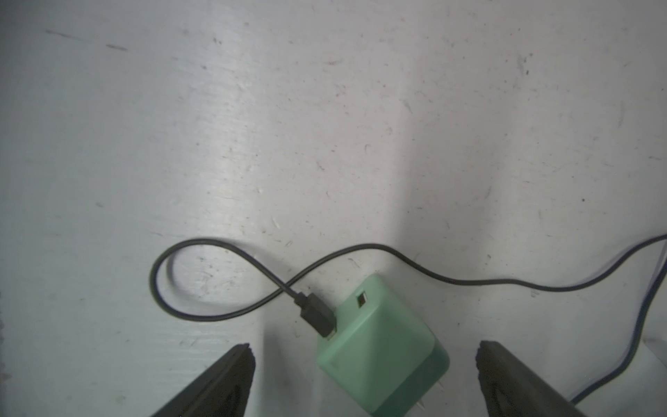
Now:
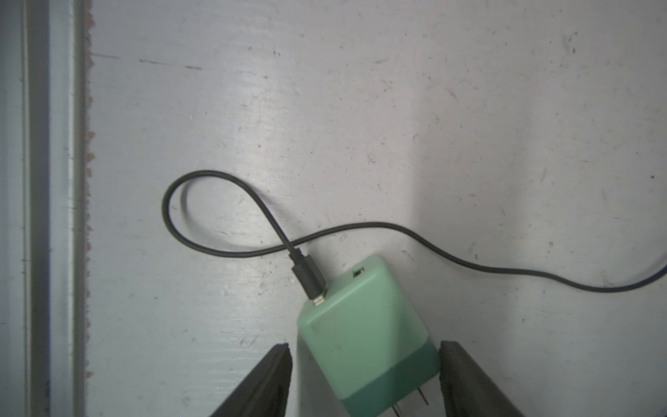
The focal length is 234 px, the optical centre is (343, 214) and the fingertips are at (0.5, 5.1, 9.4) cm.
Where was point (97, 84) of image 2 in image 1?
out of view
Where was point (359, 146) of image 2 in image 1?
[307, 152]
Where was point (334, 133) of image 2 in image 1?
[281, 136]
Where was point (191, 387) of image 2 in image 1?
[127, 387]
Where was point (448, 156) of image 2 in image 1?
[399, 169]
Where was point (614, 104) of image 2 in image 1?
[558, 129]
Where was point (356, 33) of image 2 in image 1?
[308, 29]
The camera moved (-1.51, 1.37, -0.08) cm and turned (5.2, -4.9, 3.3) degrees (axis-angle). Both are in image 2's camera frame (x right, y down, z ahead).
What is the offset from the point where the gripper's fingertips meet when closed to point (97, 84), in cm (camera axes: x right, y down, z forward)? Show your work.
Match in image 1: out of view, so can't triangulate
Depth by eye ≈ 9.6 cm
Right of the camera ≈ -10.2 cm
Down from the camera ≈ -5.0 cm
Offset = (right, down, depth) - fingertips = (-10.2, -5.0, 9.6) - (0.5, 5.1, 9.4) = (-10.7, -10.1, 0.2) cm
Is that point where the fingertips would close? no
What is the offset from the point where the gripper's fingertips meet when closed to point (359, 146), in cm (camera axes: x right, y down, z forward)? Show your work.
Match in image 1: (307, 152)
Lens distortion: small
With the camera's turn undone = (307, 152) rotated by (-5.2, 4.9, -3.3) degrees = (325, 176)
Parallax in x = 325 - 359 = -34 px
Pixels from centre = 325 - 343 = -18 px
Depth = (focal length × move right - pixels from centre × move ahead) / parallax = (234 × (-1.51) - (-18) × (-0.08)) / (-34) = (-353.34 - 1.44) / (-34) = -354.78 / (-34) = 10.4 cm
Right of the camera ≈ 0.7 cm
Down from the camera ≈ -2.8 cm
Offset = (right, down, depth) - fingertips = (0.7, -2.8, 10.4) - (0.5, 5.1, 9.4) = (0.2, -7.9, 1.0) cm
Is that point where the fingertips would close? no
